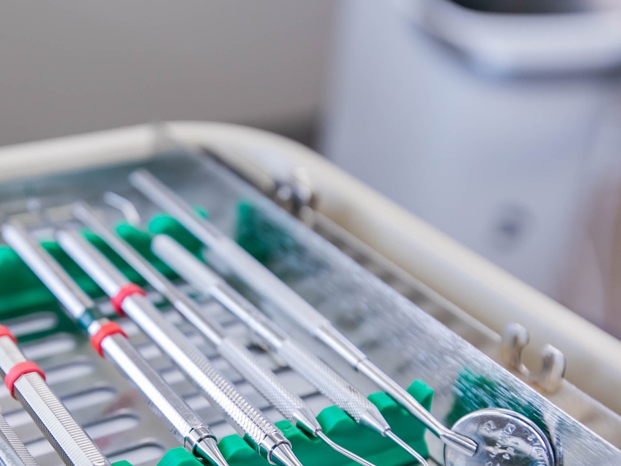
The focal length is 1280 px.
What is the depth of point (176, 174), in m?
0.410
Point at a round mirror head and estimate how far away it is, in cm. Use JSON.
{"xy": [501, 459], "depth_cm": 29.2}
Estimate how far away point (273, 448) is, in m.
0.281
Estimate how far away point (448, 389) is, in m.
0.312
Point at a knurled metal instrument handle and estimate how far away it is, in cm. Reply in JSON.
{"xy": [291, 303], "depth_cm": 33.8}
